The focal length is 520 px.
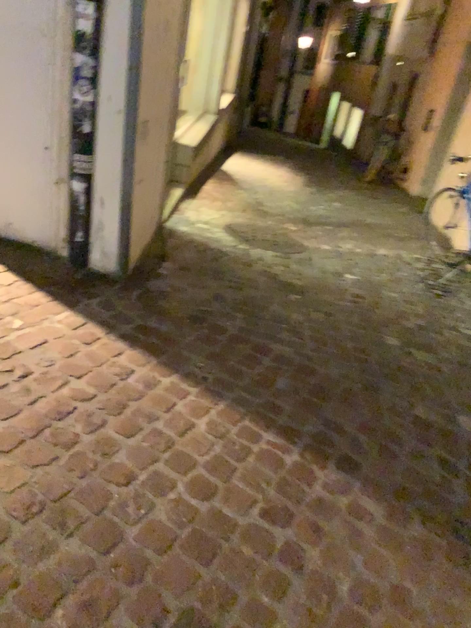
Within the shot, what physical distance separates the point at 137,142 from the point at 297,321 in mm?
1207

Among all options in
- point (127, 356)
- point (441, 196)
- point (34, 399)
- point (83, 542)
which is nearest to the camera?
point (83, 542)

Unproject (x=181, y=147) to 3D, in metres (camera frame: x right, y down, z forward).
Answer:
(-0.48, -1.45, 4.71)

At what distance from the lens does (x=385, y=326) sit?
2.94m

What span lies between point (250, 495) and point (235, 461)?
5.5 inches

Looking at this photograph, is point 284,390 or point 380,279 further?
point 380,279

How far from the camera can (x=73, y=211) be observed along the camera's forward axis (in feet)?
8.48

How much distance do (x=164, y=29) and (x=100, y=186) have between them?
0.75m

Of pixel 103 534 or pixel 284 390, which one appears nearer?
pixel 103 534

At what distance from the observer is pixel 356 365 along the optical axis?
7.97 feet

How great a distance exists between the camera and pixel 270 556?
1.41m

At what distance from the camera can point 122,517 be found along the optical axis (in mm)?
1419

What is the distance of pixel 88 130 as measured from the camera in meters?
2.39

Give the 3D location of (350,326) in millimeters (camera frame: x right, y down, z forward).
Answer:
(635, 104, 2840)

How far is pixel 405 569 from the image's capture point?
1.48 m

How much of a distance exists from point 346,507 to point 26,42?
7.50 ft

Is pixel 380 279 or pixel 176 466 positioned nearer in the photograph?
pixel 176 466

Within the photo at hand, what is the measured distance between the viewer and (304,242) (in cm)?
427

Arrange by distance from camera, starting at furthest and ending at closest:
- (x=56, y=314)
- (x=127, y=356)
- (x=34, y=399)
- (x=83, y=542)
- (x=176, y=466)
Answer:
1. (x=56, y=314)
2. (x=127, y=356)
3. (x=34, y=399)
4. (x=176, y=466)
5. (x=83, y=542)

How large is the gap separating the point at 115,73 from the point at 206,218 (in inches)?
81.6

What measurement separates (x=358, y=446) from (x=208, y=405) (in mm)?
568

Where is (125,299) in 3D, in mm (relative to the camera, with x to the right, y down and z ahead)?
(-529, -38, 2508)

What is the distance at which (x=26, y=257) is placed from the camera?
2629 mm
